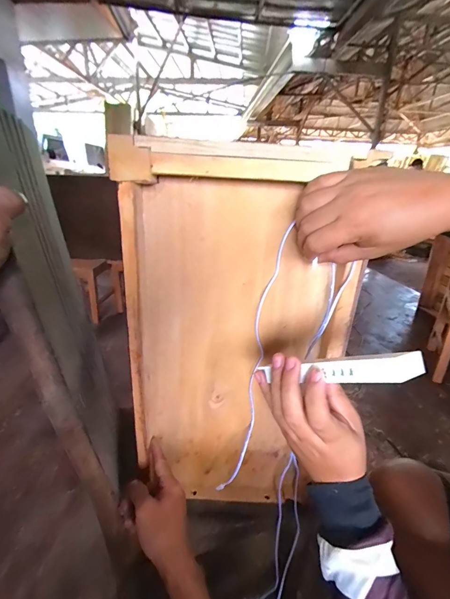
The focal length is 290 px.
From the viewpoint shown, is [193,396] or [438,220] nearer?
[438,220]

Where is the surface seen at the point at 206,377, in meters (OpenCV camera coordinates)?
(-0.030, 0.122, 0.455)

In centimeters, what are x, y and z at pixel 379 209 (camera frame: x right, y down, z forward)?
(14.7, -8.6, 27.8)

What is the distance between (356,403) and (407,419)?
0.737 ft

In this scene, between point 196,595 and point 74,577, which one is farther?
point 74,577

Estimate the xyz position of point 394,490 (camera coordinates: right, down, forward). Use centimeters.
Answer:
(31.5, 35.5, 54.4)

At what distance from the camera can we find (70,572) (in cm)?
78.8

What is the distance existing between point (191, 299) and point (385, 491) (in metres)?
0.526

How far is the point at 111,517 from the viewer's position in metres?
0.423

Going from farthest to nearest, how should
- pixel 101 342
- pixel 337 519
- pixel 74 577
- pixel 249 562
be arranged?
1. pixel 101 342
2. pixel 74 577
3. pixel 249 562
4. pixel 337 519

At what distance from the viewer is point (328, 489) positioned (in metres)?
0.326

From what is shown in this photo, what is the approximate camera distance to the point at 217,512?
51.8cm

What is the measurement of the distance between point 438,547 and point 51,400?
2.067 feet

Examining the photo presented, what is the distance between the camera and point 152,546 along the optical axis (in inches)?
14.52

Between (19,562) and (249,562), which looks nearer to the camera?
(249,562)

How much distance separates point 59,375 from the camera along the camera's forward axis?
0.334 m

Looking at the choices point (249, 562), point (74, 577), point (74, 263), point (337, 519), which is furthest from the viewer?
point (74, 263)

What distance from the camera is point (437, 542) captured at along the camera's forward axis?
0.476 m

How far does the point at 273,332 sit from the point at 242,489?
315 mm

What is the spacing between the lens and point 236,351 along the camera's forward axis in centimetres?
43.6

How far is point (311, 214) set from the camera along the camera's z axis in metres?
0.314

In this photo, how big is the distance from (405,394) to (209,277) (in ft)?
5.222

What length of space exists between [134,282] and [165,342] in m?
0.106
